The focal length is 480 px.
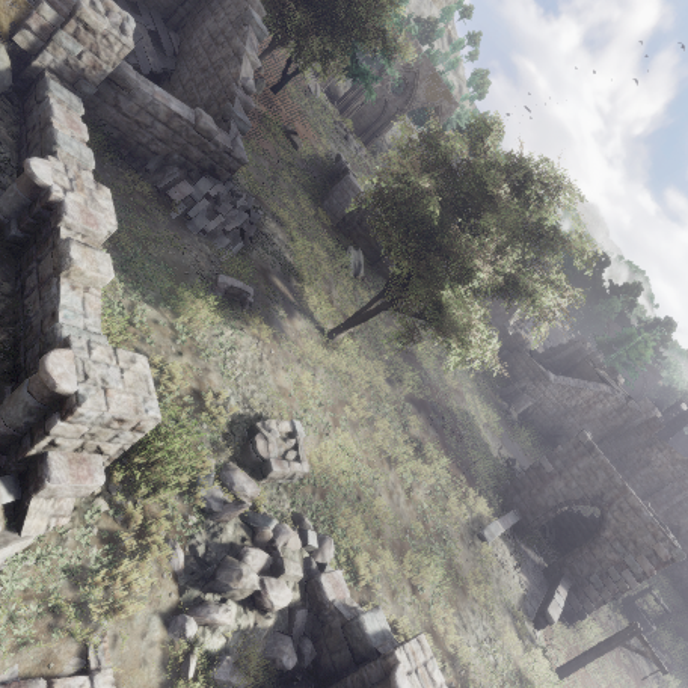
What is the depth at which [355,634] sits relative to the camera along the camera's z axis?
927 centimetres

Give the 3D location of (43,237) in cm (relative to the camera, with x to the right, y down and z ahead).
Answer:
(-549, -200, 943)

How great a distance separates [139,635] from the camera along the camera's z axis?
7.67 meters

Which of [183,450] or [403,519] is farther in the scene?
[403,519]

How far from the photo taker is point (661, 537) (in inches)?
750

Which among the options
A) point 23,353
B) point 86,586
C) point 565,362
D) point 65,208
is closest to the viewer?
point 86,586

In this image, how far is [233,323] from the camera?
551 inches

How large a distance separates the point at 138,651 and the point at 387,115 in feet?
159

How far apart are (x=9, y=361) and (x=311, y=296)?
36.7 feet

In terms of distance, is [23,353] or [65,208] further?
[65,208]

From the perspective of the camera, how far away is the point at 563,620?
20364mm

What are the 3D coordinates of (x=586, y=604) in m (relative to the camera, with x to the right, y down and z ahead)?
(10.27, 10.91, 20.01)

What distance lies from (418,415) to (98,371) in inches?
581

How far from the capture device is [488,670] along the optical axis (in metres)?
13.1

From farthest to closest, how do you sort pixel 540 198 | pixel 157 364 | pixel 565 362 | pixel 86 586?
pixel 565 362
pixel 540 198
pixel 157 364
pixel 86 586

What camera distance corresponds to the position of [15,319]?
904 centimetres

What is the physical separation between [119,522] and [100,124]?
11043mm

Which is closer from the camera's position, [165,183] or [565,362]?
[165,183]

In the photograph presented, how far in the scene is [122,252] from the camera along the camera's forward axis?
12.2 metres

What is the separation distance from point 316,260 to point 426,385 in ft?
25.4

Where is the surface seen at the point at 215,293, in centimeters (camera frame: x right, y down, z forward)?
(-354, -147, 1395)

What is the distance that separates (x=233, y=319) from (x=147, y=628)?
8.10 meters

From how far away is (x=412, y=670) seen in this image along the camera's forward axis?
28.4 ft
